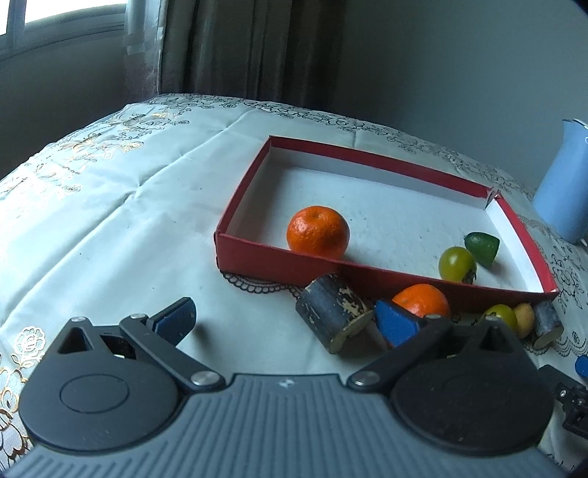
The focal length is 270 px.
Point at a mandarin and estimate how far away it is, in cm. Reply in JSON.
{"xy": [317, 229], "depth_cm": 17.8}
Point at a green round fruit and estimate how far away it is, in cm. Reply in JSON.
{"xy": [501, 311], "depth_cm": 14.5}
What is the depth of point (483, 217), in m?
0.298
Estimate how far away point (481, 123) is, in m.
0.829
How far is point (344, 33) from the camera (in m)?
0.976
